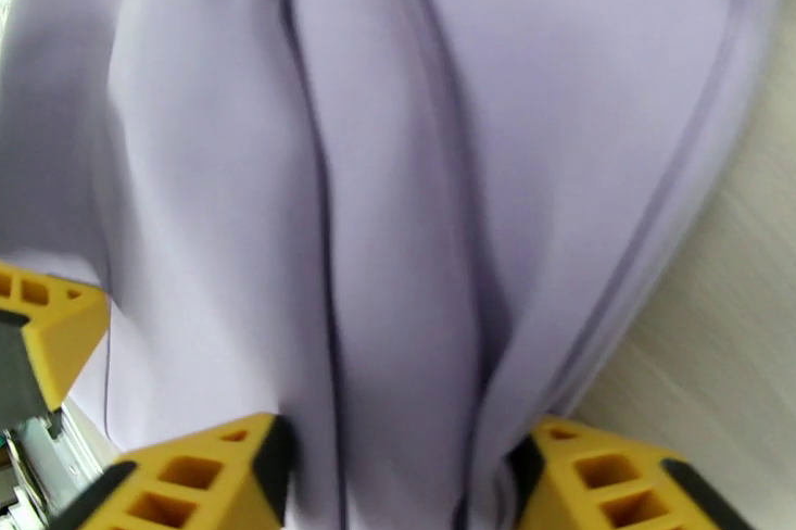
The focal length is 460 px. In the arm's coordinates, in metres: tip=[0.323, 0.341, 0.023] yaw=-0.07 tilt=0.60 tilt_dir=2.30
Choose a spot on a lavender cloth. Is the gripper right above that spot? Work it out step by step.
Lavender cloth: at (376, 151)
Going straight down, the gripper lands at: (416, 438)
Offset right in the picture: about -0.004 m
Offset up in the picture: about 0.061 m
Picture right, in the arm's axes = (cos(yaw), sin(yaw)) = (cos(-0.07), sin(-0.07)) = (0.998, -0.070)
Picture up, in the arm's axes = (-sin(yaw), cos(yaw)) = (0.070, 0.998)
Move = offset right * picture right + offset up * picture up = -0.004 * (0.998, -0.070) + 0.061 * (0.070, 0.998) = (0.000, 0.061) m
New position = tip + move = (0.323, 0.341) + (0.000, 0.061) = (0.323, 0.402) m
Distance to move = sqrt(0.000^2 + 0.061^2) = 0.061 m
Lined up (within 0.02 m)? 0.061 >= 0.02, so no
